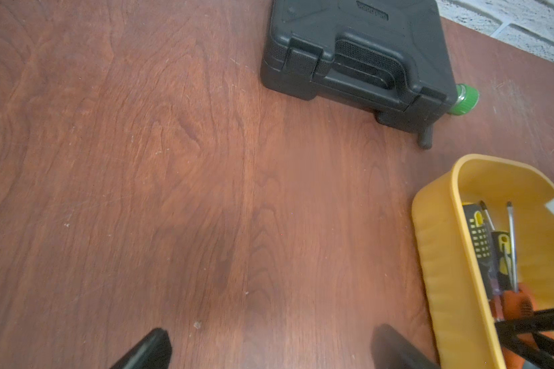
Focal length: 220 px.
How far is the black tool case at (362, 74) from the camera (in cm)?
26.1
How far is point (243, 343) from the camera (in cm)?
18.6
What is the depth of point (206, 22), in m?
0.284
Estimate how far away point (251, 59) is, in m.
0.283
